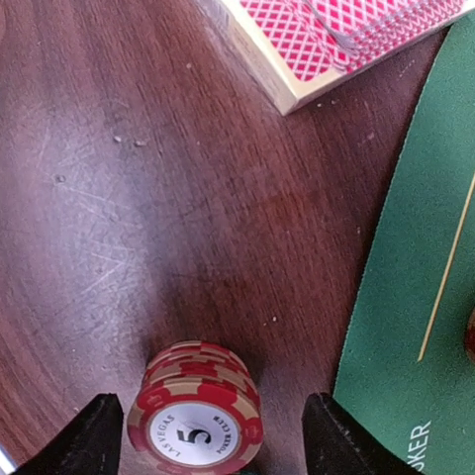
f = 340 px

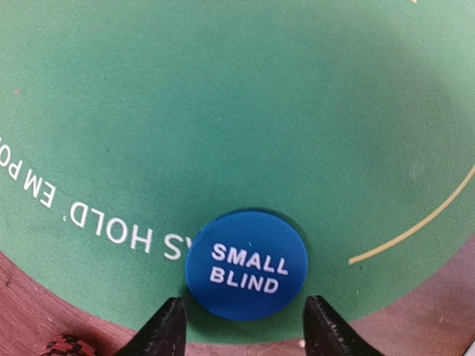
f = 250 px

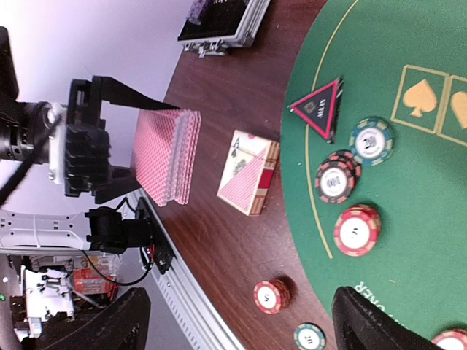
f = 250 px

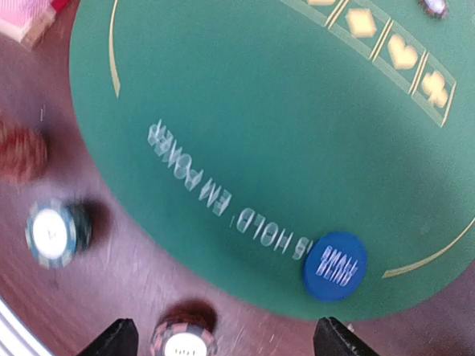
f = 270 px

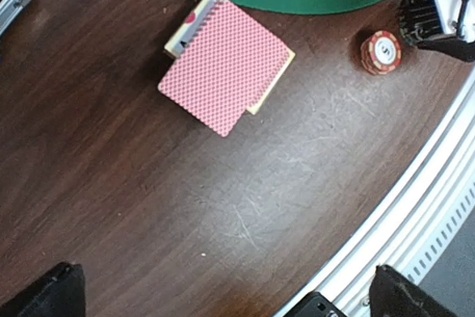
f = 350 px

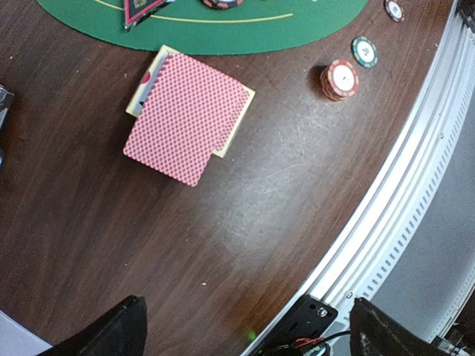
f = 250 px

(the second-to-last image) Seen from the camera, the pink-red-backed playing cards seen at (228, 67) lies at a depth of 26.5 cm.
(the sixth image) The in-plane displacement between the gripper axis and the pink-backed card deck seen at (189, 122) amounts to 4.3 cm to the left and 5.5 cm up.
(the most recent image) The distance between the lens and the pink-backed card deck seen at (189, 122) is 18.1 cm.
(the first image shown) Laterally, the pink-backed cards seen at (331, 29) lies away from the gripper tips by 2.8 cm to the right.
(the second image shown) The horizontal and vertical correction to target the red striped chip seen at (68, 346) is 9.0 cm to the left and 2.8 cm down.
